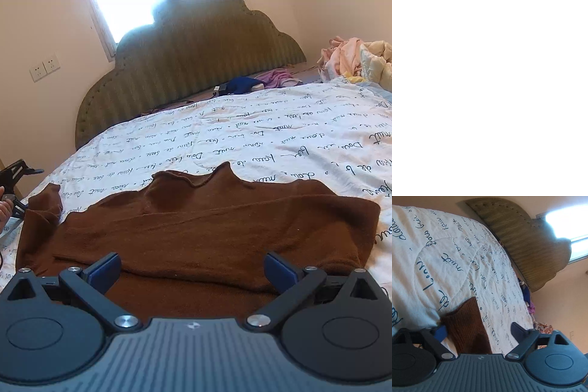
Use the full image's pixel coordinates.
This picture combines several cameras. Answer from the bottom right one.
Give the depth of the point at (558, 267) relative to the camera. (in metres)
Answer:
Looks like 1.441 m.
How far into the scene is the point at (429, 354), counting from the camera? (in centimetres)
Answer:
It's roughly 5.2 cm from the lens.
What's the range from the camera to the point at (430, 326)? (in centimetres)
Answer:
10.8 cm from the camera.
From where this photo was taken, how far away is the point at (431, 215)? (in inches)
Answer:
I'd estimate 6.6 in.
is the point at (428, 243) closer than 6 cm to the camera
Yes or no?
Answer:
No
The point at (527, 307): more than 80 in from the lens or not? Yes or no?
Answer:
No
